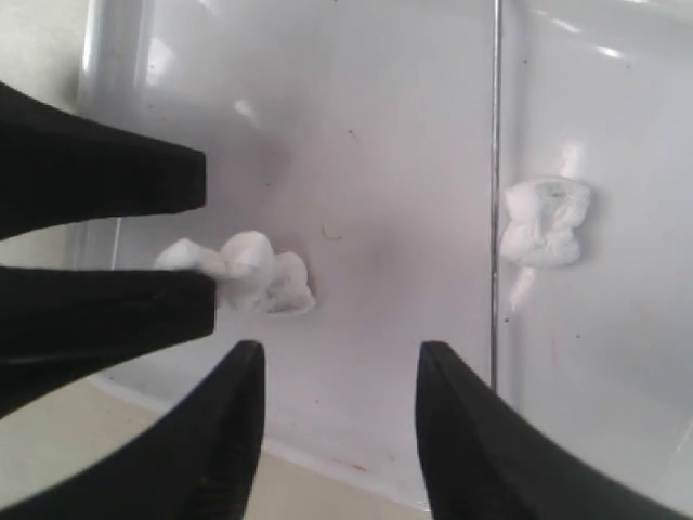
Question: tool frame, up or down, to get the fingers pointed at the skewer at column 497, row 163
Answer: up

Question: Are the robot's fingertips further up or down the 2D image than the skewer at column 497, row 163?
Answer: Down

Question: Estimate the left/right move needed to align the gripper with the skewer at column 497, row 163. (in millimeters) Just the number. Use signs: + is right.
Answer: 55

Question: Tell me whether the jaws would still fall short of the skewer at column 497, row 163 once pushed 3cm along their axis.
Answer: Yes

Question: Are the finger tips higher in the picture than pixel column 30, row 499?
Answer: Yes

